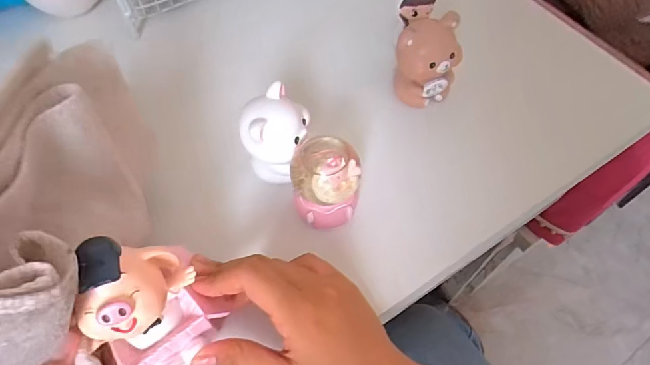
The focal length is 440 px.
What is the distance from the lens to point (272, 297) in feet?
0.717

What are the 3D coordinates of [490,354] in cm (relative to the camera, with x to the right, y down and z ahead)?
(37.1, 38.6, 97.5)

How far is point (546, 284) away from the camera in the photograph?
3.369 ft

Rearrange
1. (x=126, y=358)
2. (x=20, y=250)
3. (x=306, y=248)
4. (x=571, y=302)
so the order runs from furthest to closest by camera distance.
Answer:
(x=571, y=302), (x=306, y=248), (x=126, y=358), (x=20, y=250)

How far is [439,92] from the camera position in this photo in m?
0.349

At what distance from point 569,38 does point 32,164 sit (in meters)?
0.424

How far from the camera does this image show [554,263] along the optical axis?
1.033 metres

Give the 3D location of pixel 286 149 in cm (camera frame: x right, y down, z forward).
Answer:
(-2.5, -2.1, 27.9)

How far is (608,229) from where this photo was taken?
1.034 metres

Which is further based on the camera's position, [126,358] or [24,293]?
[126,358]

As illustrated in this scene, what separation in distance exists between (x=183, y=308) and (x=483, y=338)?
0.909m

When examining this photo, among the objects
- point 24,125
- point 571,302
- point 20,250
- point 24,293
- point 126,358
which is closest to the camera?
point 24,293

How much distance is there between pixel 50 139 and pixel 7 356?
96mm

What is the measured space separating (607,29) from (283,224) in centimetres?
43.8

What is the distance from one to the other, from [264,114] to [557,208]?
43.8 cm

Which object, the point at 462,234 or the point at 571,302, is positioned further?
the point at 571,302

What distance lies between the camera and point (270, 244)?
296 mm

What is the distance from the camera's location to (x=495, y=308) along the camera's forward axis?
0.996 metres

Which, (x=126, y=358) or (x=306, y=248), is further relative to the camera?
(x=306, y=248)

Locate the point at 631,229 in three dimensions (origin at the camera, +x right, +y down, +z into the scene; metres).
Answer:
(0.729, 0.112, 1.037)

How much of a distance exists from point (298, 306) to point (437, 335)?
0.330 m

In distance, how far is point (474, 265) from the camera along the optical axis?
771 mm

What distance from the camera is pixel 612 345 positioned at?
36.90 inches
